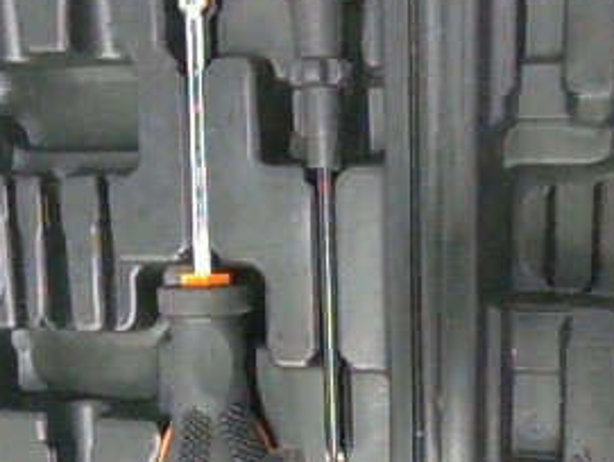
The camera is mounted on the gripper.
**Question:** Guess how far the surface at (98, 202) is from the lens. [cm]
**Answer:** 25.2 cm

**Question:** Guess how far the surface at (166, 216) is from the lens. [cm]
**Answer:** 24.3 cm

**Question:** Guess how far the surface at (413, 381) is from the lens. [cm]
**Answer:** 21.7 cm

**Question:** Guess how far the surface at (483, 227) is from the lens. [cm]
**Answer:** 21.1 cm

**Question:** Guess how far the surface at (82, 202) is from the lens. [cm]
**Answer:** 25.3 cm

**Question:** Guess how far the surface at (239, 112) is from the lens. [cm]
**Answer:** 23.3 cm

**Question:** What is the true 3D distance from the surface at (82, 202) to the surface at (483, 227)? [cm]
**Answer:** 11.0 cm

